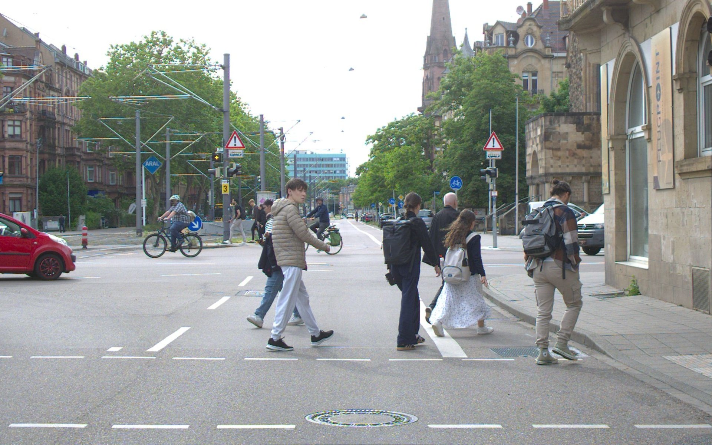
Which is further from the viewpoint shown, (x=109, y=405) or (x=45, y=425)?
(x=109, y=405)

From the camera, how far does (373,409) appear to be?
368 inches

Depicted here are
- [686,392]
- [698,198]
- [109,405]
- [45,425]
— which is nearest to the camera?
[45,425]

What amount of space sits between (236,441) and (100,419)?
4.03ft

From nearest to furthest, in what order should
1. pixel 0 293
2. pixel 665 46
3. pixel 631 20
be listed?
pixel 665 46 → pixel 631 20 → pixel 0 293

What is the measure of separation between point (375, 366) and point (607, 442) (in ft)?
14.0

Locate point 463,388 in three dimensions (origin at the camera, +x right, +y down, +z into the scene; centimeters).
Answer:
(91, 140, 1049)

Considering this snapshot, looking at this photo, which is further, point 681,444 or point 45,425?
point 45,425

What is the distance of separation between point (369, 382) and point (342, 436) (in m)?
2.70

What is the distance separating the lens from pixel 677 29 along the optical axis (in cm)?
1776

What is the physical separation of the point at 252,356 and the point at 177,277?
47.6 ft

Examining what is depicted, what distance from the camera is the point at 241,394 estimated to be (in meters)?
10.1

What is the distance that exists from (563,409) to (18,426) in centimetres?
384

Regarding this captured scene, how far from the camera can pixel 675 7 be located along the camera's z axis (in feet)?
58.5

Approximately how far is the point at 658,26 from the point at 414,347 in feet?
25.9

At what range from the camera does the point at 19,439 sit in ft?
26.4

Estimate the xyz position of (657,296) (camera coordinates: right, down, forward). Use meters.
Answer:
(4.57, 1.18, 19.12)

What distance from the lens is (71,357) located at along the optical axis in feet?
41.3

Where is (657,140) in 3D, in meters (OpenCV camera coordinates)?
(4.49, -1.13, 18.77)

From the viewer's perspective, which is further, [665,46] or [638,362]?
[665,46]

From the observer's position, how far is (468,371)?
11.7 m

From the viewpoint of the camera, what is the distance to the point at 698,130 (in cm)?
1688

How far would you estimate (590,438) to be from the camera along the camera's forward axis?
26.8ft
